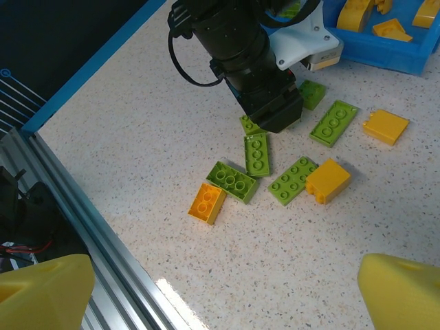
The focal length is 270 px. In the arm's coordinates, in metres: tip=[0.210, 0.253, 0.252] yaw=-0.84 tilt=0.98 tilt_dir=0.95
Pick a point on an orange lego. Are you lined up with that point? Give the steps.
Orange lego: at (207, 202)
Going straight down, the gripper lands at: (292, 295)
Error right in the image: about -0.094 m
Error up in the image: about 0.114 m
Image right, in the arm's axes = (cos(yaw), sin(yaw)) = (cos(-0.84), sin(-0.84)) = (0.667, -0.745)
Image up, in the arm's axes = (-sin(yaw), cos(yaw)) = (0.745, 0.667)
Move = error right * image right + error up * image up = -0.094 * (0.667, -0.745) + 0.114 * (0.745, 0.667) = (0.022, 0.146) m
New position = tip + move = (0.210, 0.253) + (0.022, 0.146) = (0.232, 0.399) m
Length of the move = sqrt(0.022^2 + 0.146^2) = 0.148 m
Lined up (within 0.02 m)? 0.148 >= 0.02, so no
